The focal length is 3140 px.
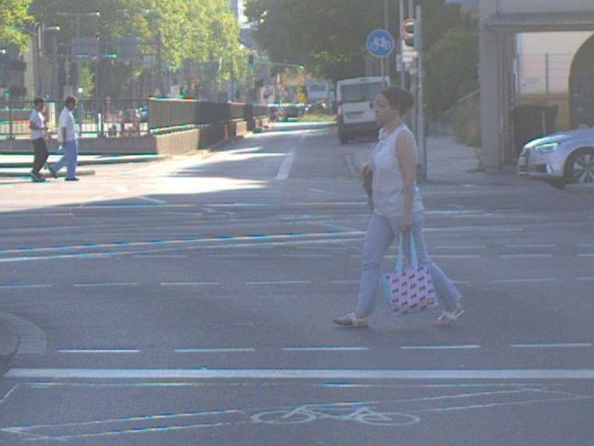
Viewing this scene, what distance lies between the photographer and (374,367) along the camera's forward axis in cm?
1801

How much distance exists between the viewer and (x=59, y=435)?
47.3 feet

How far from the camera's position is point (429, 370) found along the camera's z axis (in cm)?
1786

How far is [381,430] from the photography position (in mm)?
14631

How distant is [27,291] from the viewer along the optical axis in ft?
81.9

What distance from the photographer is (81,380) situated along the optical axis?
17.1 metres

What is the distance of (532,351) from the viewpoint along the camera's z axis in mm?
19165

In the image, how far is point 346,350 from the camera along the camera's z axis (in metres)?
19.2

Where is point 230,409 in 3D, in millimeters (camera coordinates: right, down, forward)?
(-333, 919, 15573)

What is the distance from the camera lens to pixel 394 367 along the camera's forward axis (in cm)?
1799
